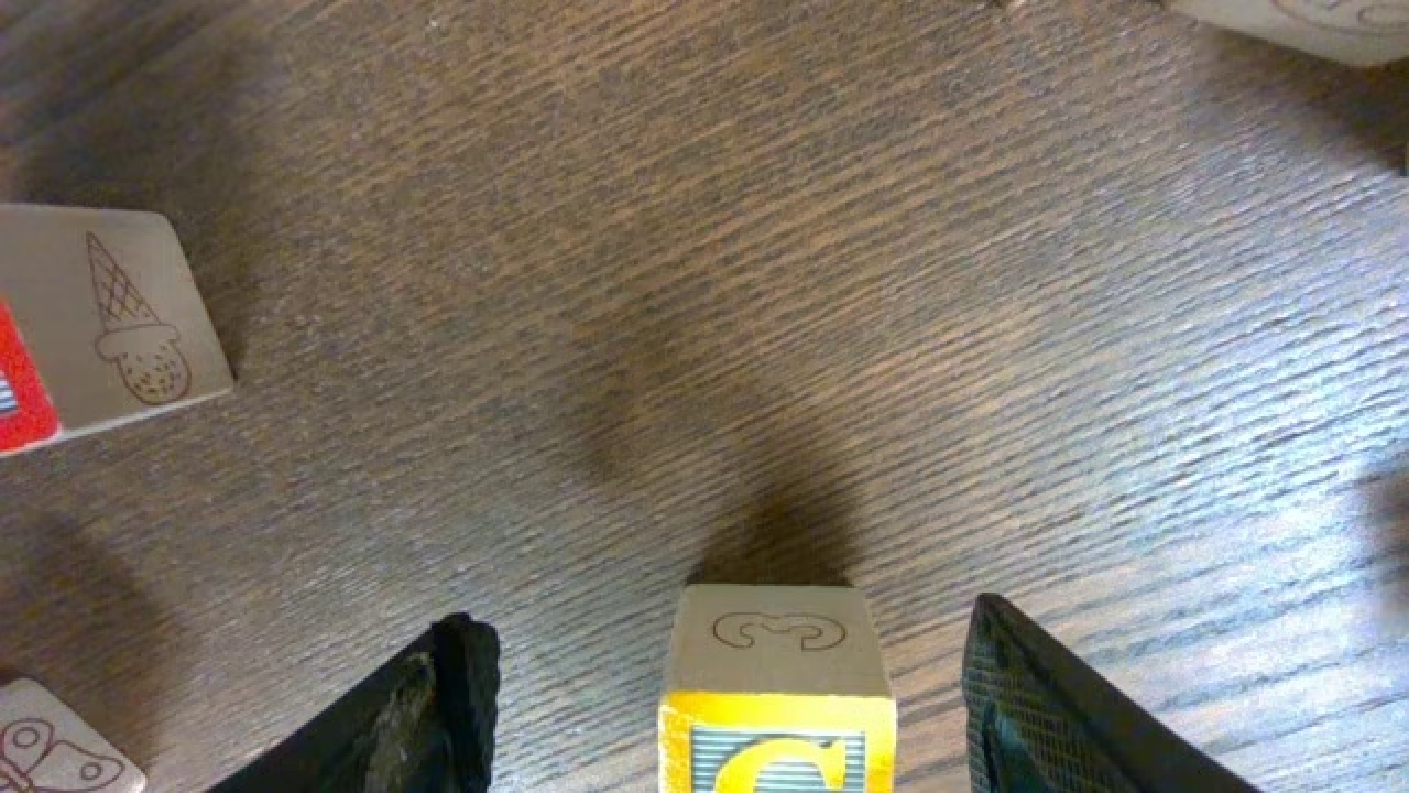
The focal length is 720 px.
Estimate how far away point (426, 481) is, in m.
0.12
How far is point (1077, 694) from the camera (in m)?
0.07
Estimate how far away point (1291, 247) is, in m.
0.10
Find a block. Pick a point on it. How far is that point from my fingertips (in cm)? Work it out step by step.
Where the fingertips would meet: pixel (698, 650), depth ≈ 9.5 cm
Block: pixel (776, 701), depth ≈ 8.7 cm
Ahead = object depth - fingertip depth = 8.7 - 9.5 = -0.8 cm
Right of the fingertips ≈ 1.0 cm
Down from the fingertips ≈ 0.3 cm
Straight-line distance = √(ahead² + right² + down²) = √((-0.8)² + 1.0² + 0.3²) = 1.3 cm
